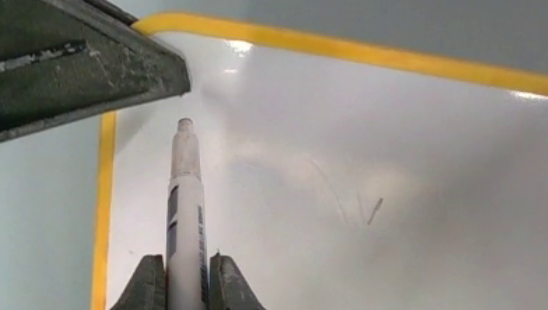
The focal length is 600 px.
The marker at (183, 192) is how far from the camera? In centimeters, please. 16.1
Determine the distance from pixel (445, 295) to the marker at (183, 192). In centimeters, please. 12.3
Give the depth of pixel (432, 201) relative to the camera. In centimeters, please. 21.9
